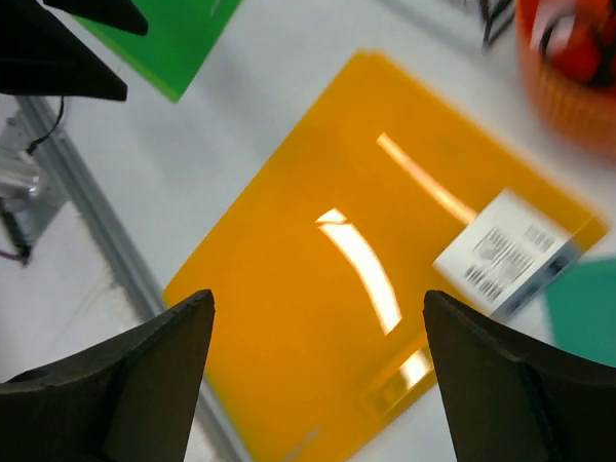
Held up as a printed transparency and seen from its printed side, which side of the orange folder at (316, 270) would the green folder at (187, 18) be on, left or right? Left
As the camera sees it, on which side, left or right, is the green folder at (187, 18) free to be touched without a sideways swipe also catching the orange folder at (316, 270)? Left
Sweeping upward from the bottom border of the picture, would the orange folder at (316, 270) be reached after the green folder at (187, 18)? No
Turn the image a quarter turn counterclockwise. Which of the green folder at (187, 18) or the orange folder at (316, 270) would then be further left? The green folder
